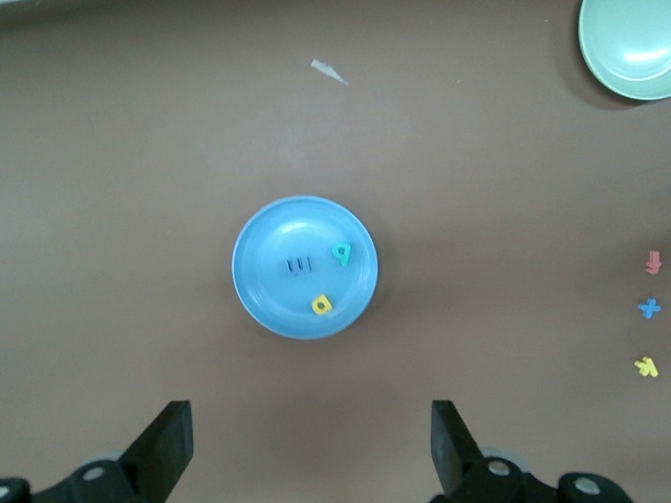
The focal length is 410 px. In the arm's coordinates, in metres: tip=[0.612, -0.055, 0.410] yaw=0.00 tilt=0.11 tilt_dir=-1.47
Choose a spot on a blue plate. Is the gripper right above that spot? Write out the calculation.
Blue plate: pixel (267, 252)
Spot straight below the gripper: (328, 243)
Gap right in the image ≈ -0.084 m
Gap up in the image ≈ -0.009 m
Image right, in the arm's axes = (cos(yaw), sin(yaw)) = (cos(0.00), sin(0.00)) = (1.000, 0.000)
Image up, in the arm's axes = (-sin(yaw), cos(yaw)) = (0.000, 1.000)
Move = gap right × image right + gap up × image up = -0.084 × (1.000, 0.000) + (-0.009) × (0.000, 1.000) = (-0.084, -0.009) m
New position = tip + move = (0.612, -0.055) + (-0.084, -0.009) = (0.528, -0.064) m
Distance to move = √((-0.084)² + (-0.009)²) = 0.084 m
Lined up (within 0.02 m)? 0.084 ≥ 0.02, so no
